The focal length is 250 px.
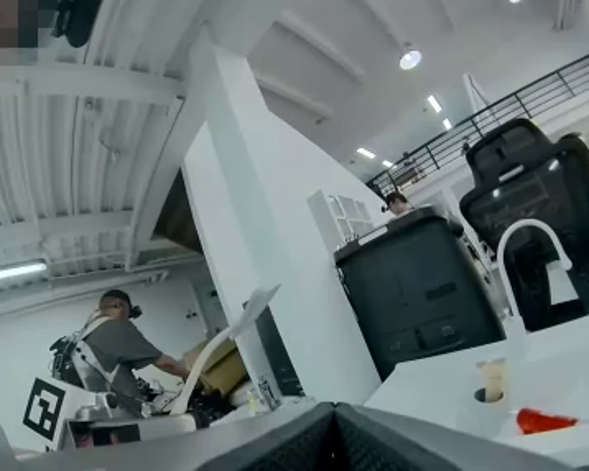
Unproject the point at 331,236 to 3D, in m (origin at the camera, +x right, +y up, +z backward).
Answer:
(0.353, -0.003, -2.392)

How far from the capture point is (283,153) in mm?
1178

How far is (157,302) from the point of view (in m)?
3.635

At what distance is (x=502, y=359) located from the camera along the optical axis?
1.578ft

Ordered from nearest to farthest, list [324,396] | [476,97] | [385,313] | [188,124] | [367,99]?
[324,396]
[385,313]
[188,124]
[476,97]
[367,99]

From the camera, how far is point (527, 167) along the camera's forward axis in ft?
1.994

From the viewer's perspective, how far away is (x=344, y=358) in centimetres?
85.0

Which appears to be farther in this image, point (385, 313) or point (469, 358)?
point (385, 313)

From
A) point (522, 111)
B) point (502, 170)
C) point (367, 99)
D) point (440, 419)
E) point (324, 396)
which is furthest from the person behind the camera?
point (367, 99)

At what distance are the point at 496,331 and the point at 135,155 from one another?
285.2 cm

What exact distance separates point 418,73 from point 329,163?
3.668 meters

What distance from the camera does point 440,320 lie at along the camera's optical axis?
0.788m

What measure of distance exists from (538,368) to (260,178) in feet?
3.609

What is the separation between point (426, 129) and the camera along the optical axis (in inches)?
207.30

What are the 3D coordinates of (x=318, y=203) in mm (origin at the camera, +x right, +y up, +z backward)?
(237, 328, -2544)

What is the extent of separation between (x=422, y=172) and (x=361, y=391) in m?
5.577

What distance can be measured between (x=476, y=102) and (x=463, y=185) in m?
1.942

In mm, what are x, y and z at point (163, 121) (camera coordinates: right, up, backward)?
(-988, 881, -1797)

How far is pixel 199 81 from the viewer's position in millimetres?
1346

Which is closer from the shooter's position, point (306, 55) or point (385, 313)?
point (385, 313)

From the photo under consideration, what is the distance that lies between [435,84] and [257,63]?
3.645 meters

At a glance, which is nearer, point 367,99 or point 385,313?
point 385,313

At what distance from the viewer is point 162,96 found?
155.1 cm
